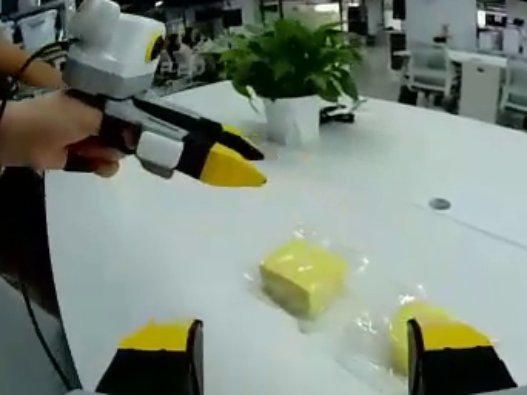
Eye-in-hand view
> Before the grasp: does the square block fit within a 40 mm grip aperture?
nope
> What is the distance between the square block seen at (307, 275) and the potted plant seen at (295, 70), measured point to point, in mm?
Just about 536 mm.
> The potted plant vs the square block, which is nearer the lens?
That would be the square block.
